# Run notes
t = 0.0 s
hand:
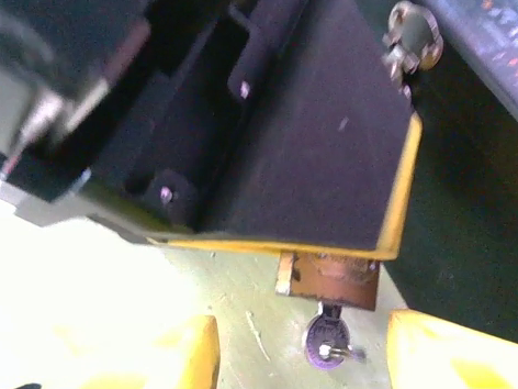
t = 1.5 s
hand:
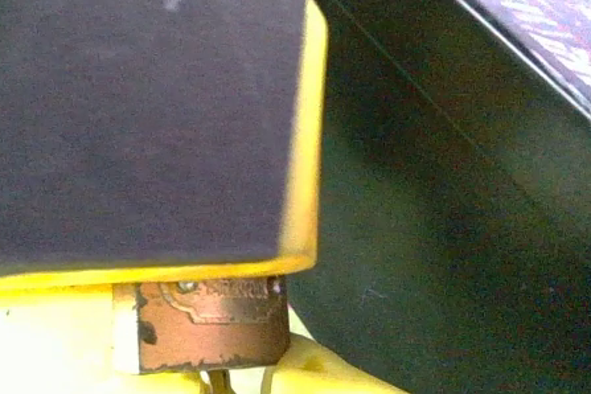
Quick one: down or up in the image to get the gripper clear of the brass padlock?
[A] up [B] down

[B] down

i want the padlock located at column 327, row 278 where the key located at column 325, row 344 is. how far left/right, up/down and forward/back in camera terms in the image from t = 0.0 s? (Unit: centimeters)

left 0.0 centimeters, down 2.0 centimeters and forward 0.7 centimeters

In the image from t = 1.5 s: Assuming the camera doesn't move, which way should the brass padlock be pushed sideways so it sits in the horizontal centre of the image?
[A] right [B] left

[A] right

